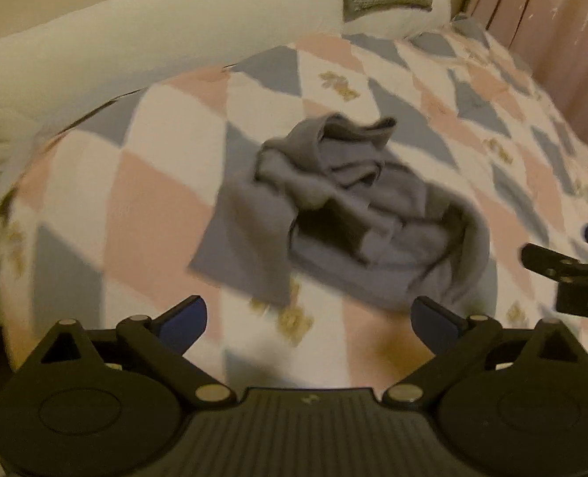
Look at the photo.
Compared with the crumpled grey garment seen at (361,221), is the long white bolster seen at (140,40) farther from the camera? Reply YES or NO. YES.
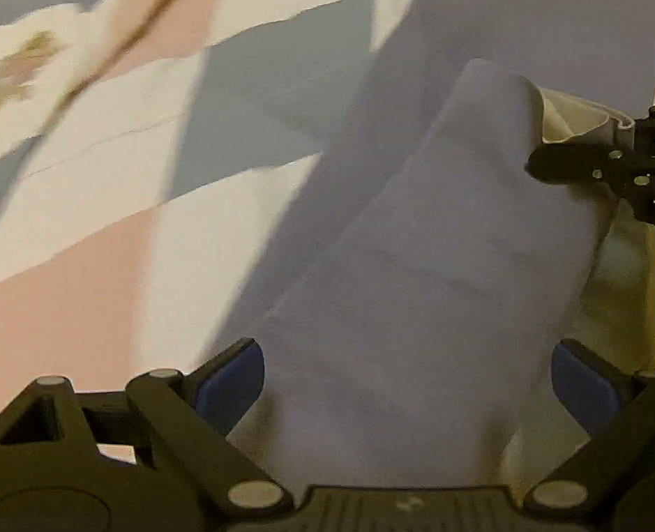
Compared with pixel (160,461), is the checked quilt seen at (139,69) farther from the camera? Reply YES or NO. YES.
